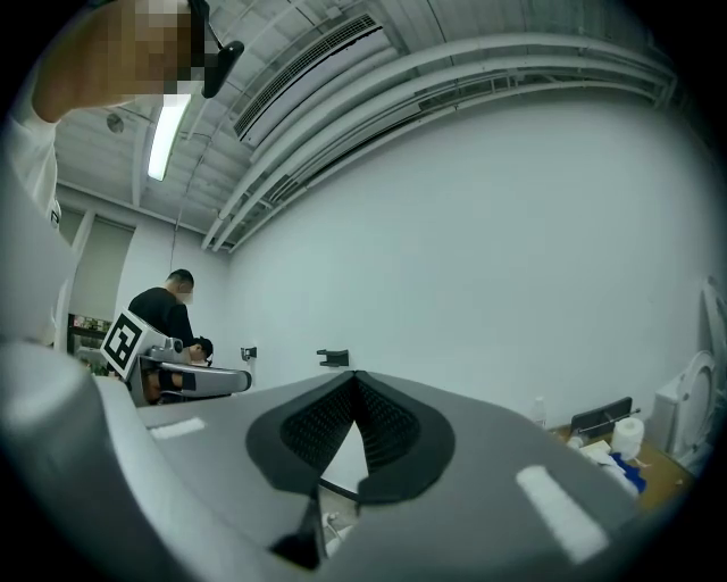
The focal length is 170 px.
What distance is the spot at pixel (277,346) from the camera at?
=> 50.7 in
Would you say the spot at pixel (304,331) lies more than 20 in from where the camera is? Return a boolean.
=> true
Does the spot at pixel (456,211) lie beyond 60 in of the camera? Return a boolean.
=> false
How much extra depth does the spot at pixel (269,147) have over the spot at pixel (458,362)?
=> 15.4 in
Guess how far the spot at pixel (261,219) is from the lens.
=> 69.0 in
At what distance from the camera does the spot at pixel (444,257) appear?
=> 29.3 in
